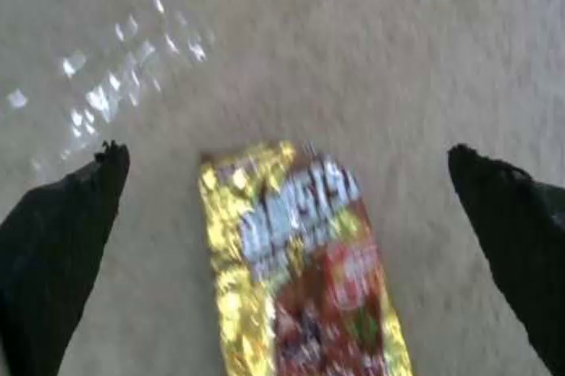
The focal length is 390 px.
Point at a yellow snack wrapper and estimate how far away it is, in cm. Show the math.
Position in the image: (306, 289)
Edge pixels: (216, 303), (382, 270)
Size in the image = sqrt((382 - 216)**2 + (303 - 270)**2) = 169 px
Actual size ~ 6.6 cm
Distance from the camera = focal length * actual size / size in the image = 390 * 6.6 / 169 = 15.2 cm
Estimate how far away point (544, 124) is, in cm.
18.2
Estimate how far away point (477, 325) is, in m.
0.156
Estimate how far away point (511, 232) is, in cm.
9.6
